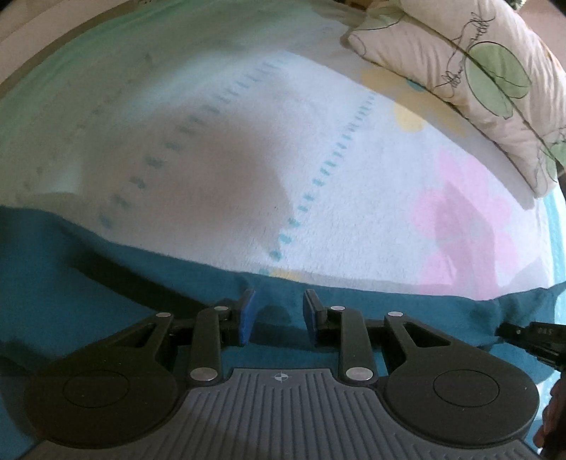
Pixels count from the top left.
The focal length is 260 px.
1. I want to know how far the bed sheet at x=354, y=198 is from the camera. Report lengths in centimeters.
27
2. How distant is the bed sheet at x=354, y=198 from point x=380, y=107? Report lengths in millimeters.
202
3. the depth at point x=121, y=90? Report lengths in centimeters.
27
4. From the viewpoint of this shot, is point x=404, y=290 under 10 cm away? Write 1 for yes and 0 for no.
0
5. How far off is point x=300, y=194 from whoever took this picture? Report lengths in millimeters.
262
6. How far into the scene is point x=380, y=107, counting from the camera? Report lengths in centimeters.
36
